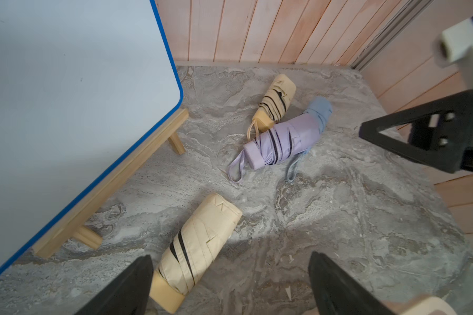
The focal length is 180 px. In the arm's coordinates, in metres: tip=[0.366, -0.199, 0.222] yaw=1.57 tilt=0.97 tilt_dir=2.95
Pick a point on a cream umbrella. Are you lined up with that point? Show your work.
Cream umbrella: at (199, 245)
Where the gripper would land if lowered vertically: (197, 258)
Gap right in the picture ≈ 0.000 m
Gap up in the picture ≈ 0.015 m
Picture right, in the arm's axes = (cos(yaw), sin(yaw)) = (cos(1.57), sin(1.57)) = (0.001, 1.000)
Picture up, in the arm's axes = (-sin(yaw), cos(yaw)) = (-1.000, 0.001)
Move = gap right × picture right + gap up × picture up = 0.000 × (0.001, 1.000) + 0.015 × (-1.000, 0.001) = (-0.015, 0.000) m
New position = tip + move = (0.366, -0.199) + (-0.015, 0.000) = (0.351, -0.199) m
Distance to move = √((-0.015)² + 0.000²) = 0.015 m
Lined up (within 0.02 m)? 0.015 < 0.02, so yes
